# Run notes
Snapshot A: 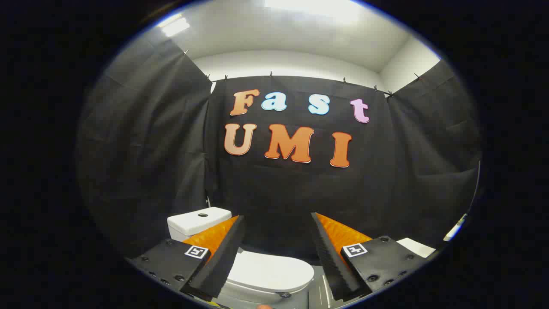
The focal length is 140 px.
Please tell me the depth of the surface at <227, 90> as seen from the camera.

133 centimetres

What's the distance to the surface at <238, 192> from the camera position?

119 centimetres

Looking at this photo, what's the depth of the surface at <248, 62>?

143 centimetres

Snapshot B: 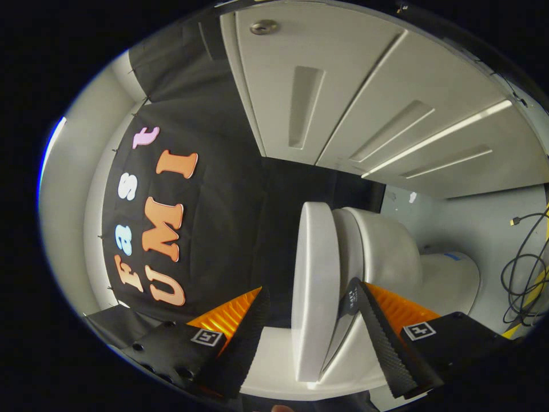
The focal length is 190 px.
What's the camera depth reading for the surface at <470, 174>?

17 centimetres

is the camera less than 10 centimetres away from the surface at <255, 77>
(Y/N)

N

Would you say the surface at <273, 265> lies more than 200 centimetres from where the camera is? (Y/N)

N

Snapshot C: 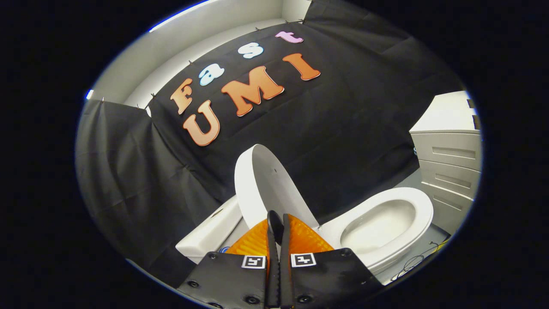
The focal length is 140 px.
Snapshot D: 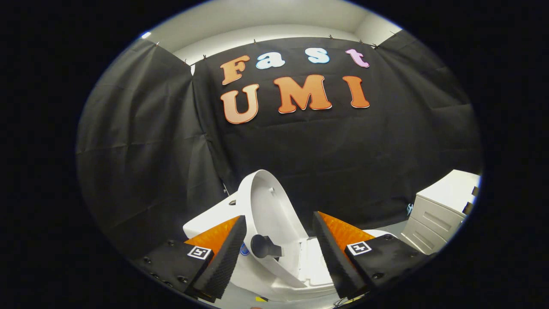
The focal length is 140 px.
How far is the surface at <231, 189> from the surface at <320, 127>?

89 centimetres

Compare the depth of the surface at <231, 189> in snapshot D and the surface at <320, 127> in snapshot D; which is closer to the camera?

the surface at <320, 127> in snapshot D

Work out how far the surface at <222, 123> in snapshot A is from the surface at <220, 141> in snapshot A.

21 centimetres

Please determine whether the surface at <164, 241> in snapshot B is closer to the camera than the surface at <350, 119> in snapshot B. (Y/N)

N

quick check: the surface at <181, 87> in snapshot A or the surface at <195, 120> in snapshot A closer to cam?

the surface at <181, 87> in snapshot A

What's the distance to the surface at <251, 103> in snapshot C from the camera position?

87 centimetres

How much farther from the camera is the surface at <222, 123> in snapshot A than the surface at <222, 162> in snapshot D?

22 centimetres

